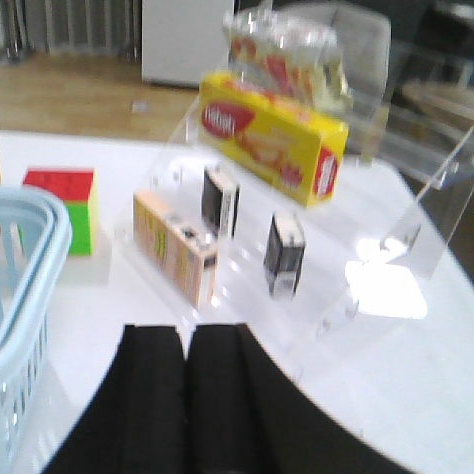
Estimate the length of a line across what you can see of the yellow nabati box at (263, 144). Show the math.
Physical span ≈ 8.6 cm
Edges: (252, 171), (285, 97)
Span in the image = √((285 - 252)² + (171 - 97)²) = 81 px
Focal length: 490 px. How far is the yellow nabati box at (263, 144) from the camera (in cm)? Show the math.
Distance = focal length · physical span / span in the image = 490 · 8.6 / 81 = 52.0 cm
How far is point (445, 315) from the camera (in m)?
0.603
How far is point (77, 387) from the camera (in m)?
0.486
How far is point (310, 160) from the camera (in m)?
0.472
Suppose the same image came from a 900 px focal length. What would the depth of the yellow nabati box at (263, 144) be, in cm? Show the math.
Distance = focal length · physical span / span in the image = 900 · 8.6 / 81 = 95.6 cm
